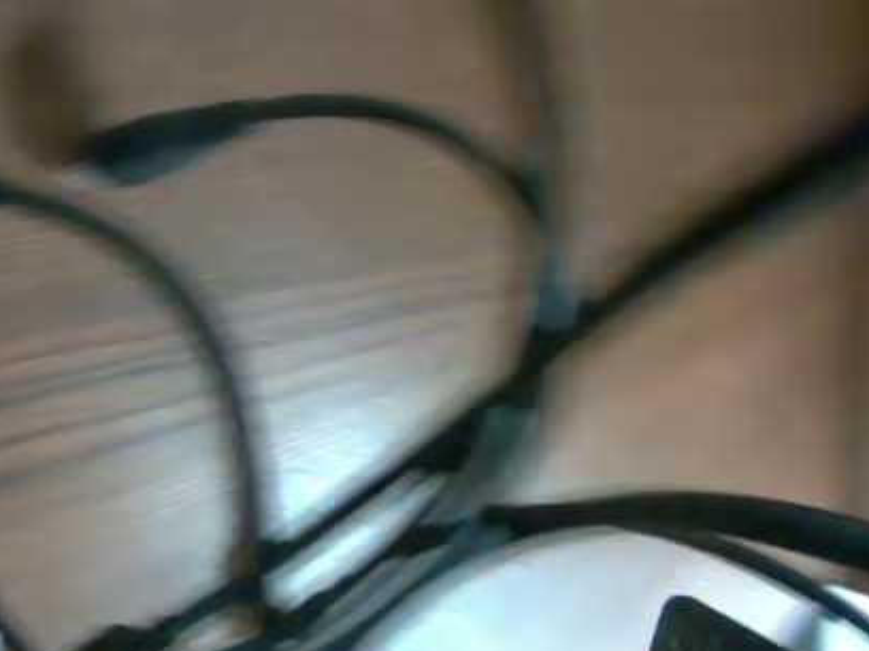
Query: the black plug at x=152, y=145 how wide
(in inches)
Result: 0.7
